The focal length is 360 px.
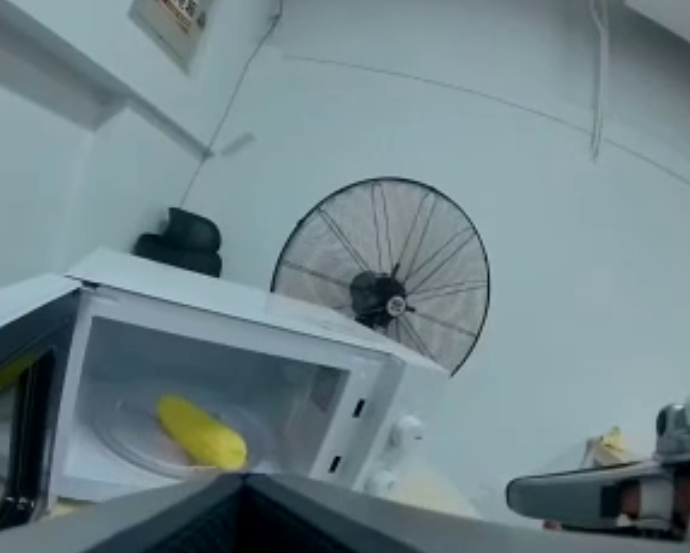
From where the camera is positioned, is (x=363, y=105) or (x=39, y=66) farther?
(x=363, y=105)

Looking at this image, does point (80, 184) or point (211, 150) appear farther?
point (211, 150)

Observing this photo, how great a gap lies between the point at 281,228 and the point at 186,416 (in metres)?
1.373

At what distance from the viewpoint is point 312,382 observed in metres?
0.456

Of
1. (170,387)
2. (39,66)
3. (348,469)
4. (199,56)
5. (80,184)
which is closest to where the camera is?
(348,469)

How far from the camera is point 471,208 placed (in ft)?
5.582

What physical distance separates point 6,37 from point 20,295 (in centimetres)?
103.6

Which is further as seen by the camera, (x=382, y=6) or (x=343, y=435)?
(x=382, y=6)

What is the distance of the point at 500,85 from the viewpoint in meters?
1.714

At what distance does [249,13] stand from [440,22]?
0.950 meters

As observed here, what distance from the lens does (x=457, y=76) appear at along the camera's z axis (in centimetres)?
171.9

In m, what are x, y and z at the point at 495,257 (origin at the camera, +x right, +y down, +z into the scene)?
(0.686, -0.090, 1.697)

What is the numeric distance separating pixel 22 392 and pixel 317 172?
1636 millimetres

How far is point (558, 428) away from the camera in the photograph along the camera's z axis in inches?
66.16

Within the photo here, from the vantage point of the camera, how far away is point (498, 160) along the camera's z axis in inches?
67.11

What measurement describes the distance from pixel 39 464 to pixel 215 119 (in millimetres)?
1679

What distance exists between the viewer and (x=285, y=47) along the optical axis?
174.0 centimetres

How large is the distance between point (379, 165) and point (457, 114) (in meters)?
0.450

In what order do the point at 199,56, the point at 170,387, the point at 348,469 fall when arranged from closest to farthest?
1. the point at 348,469
2. the point at 170,387
3. the point at 199,56

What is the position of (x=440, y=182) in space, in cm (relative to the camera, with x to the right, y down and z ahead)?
(44.2, -42.6, 170.5)

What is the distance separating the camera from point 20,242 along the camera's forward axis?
2.762 feet

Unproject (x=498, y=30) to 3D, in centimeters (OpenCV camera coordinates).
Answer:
(83.9, -123.3, 171.8)

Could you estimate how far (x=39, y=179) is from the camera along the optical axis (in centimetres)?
86.0
